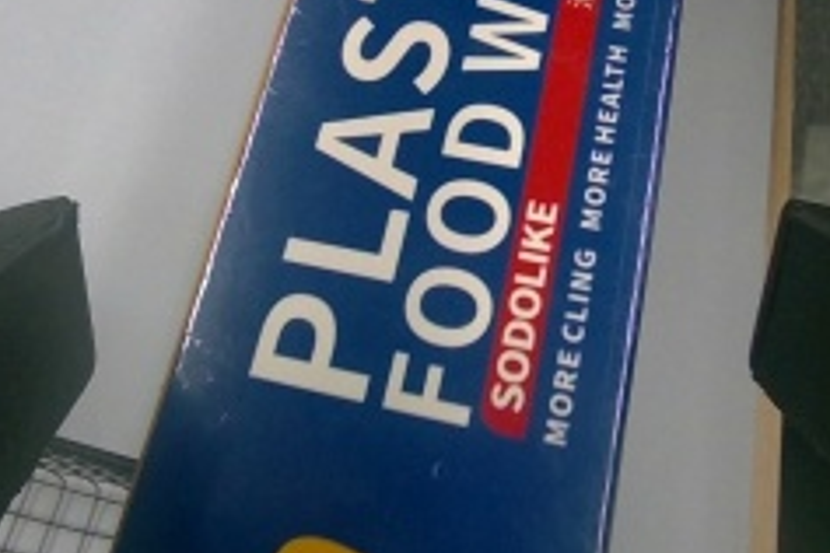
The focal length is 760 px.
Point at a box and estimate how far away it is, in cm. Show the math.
Location: (453, 274)
Opposite edges: (221, 233), (637, 289)
Size in pixels = sqrt((637 - 221)**2 + (289 - 233)**2) = 420 px
Real size ~ 4.9 cm
Distance from the camera = focal length * real size / size in pixels = 760 * 4.9 / 420 = 8.9 cm
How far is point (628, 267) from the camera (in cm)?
8.7
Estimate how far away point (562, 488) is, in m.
0.080
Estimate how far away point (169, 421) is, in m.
0.087
